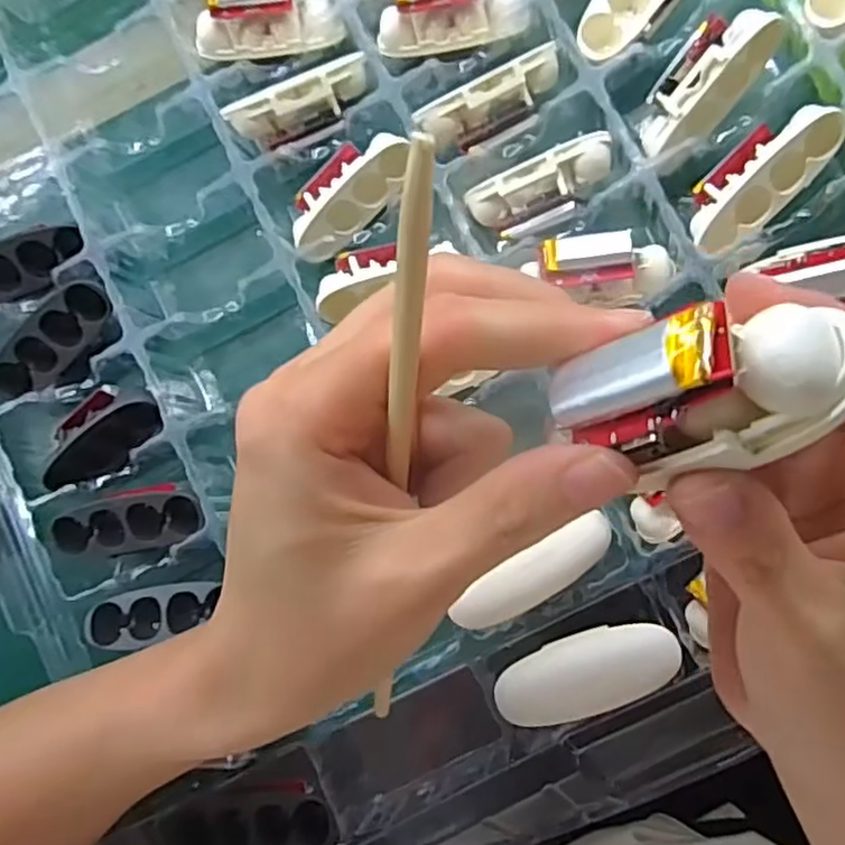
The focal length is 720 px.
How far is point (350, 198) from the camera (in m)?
0.296
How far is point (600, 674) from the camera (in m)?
0.257
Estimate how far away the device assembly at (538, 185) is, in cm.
28.8
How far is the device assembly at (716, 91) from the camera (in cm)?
27.3
